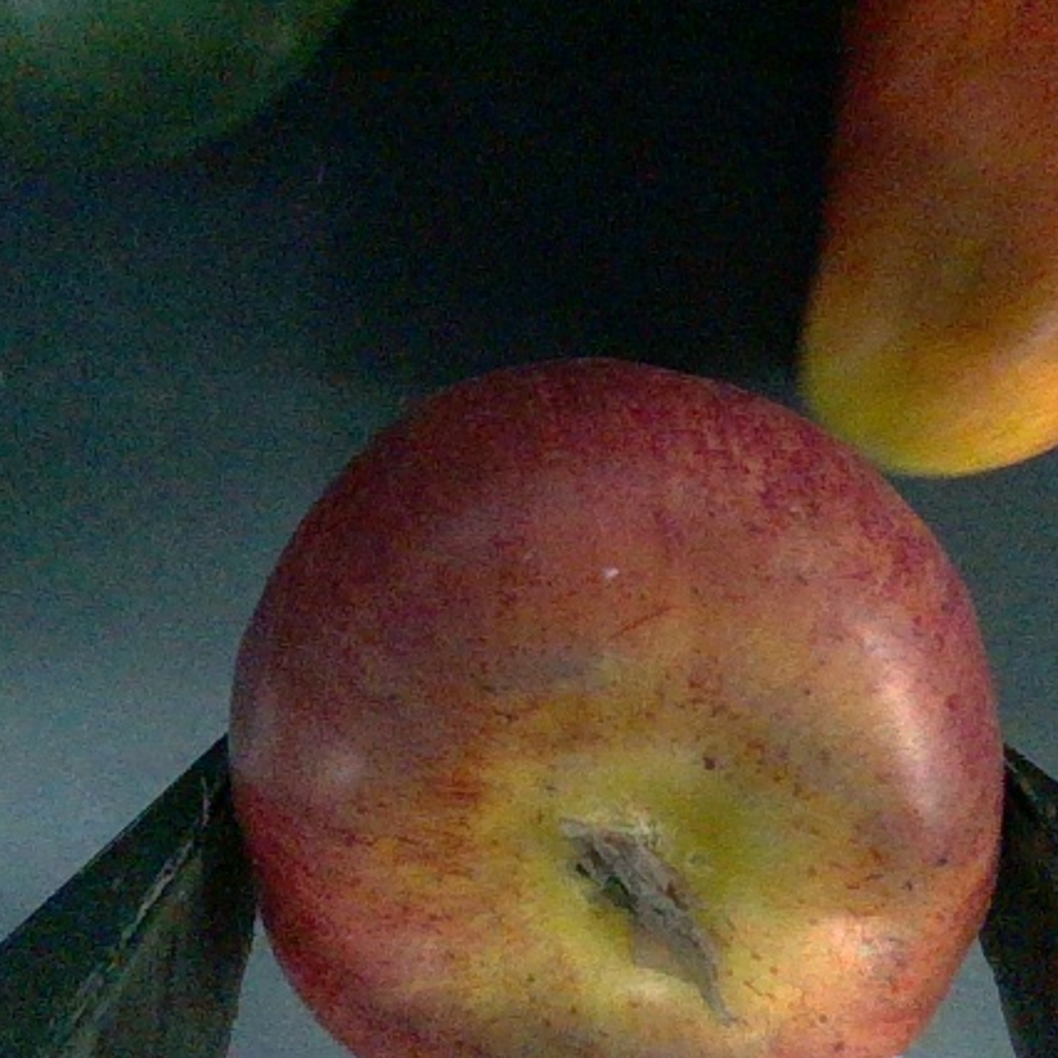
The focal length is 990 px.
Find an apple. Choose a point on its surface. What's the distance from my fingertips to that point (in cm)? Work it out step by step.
Where the fingertips would meet: pixel (609, 770), depth ≈ 10.0 cm
Apple: pixel (617, 741), depth ≈ 7.1 cm
Forward = object depth - fingertip depth = 7.1 - 10.0 = -2.9 cm
Right of the fingertips ≈ -0.2 cm
Down from the fingertips ≈ -0.9 cm
Straight-line distance = √(forward² + right² + down²) = √((-2.9)² + (-0.2)² + (-0.9)²) = 3.0 cm
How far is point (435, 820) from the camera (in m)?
0.073
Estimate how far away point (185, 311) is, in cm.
17.7
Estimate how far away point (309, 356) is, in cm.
17.7
